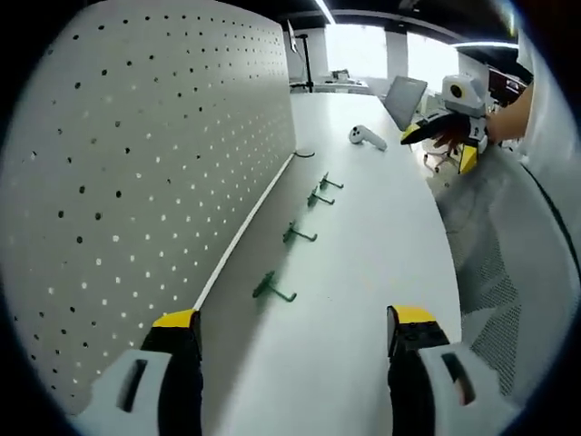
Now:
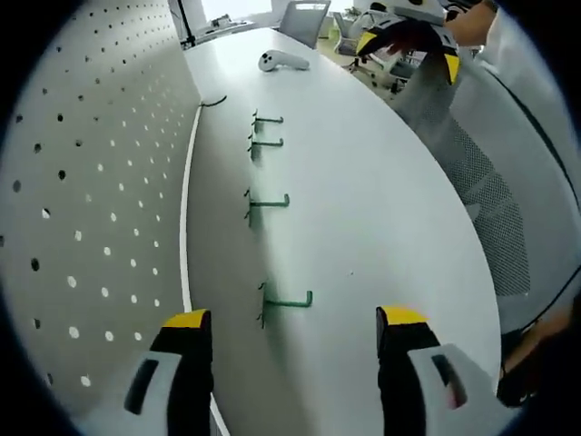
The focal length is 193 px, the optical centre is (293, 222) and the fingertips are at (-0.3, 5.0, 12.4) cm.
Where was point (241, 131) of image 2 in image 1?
[310, 184]
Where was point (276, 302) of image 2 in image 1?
[272, 288]
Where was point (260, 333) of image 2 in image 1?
[251, 299]
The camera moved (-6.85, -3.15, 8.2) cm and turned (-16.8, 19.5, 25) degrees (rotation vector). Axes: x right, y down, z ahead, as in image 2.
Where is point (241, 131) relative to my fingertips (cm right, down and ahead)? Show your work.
Match in image 1: (310, 184)
Lens distortion: too large to triangulate
Depth ≈ 26.0 cm
Right of the camera ≈ -7.9 cm
Down from the camera ≈ -13.7 cm
From the fingertips = (right, down, depth) - fingertips = (-7.9, -13.7, 26.0) - (-0.3, 5.0, 12.4) = (-7.6, -18.7, 13.6) cm
Between the fingers? no
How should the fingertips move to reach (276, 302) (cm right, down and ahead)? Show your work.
Match in image 1: (272, 288)
Lens distortion: small
Corrected for the turn = (272, 288) rotated by (16.8, -19.5, -25) degrees = (225, 250)
Disparity in y = 250 - 302 = -52 px
Pixels from centre = 250 - 222 = 28 px
Depth = (focal length · move down - pixels from centre · move ahead) / disparity = (193 · (-3.15) - 28 · 8.2) / (-52) = (-607.95 - 229.6) / (-52) = -837.55 / (-52) = 16.1 cm
Right of the camera ≈ -1.5 cm
Down from the camera ≈ 7.2 cm
From the fingertips = (right, down, depth) - fingertips = (-1.5, 7.2, 16.1) - (-0.3, 5.0, 12.4) = (-1.2, 2.2, 3.7) cm
Between the fingers? no
